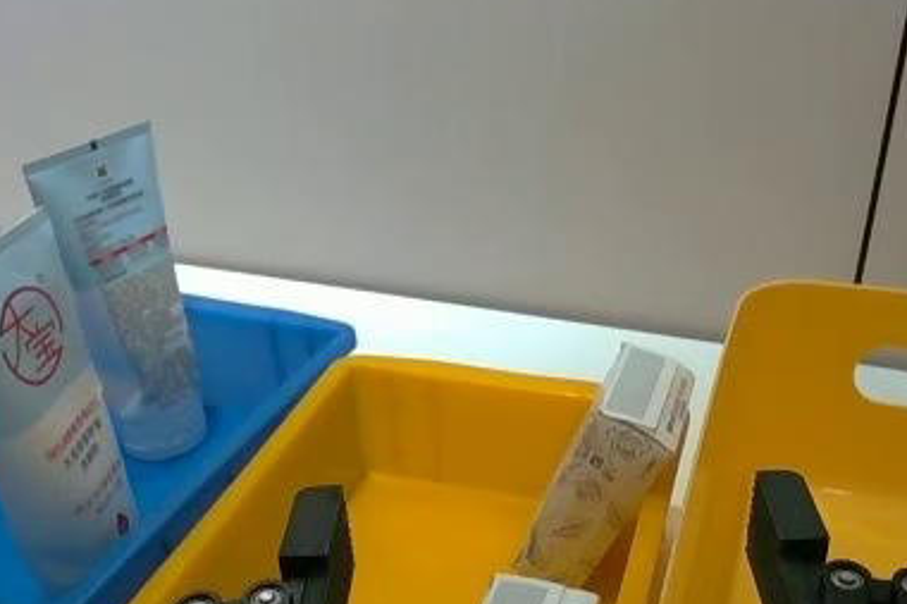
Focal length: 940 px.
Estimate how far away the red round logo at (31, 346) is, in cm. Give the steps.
Actual size ≈ 3.5 cm
Edge pixels: (31, 287), (31, 383)
Size in the image = 383 - 287 = 96 px
Depth = focal length · actual size / size in the image = 940 · 3.5 / 96 = 34.3 cm
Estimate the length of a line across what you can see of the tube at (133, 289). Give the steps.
Actual size ≈ 15.5 cm
Edge pixels: (85, 145), (186, 448)
Size in the image = √((186 - 85)² + (448 - 145)²) = 319 px
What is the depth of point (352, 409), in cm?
45.9
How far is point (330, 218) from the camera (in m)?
0.64
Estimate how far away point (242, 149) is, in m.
0.63
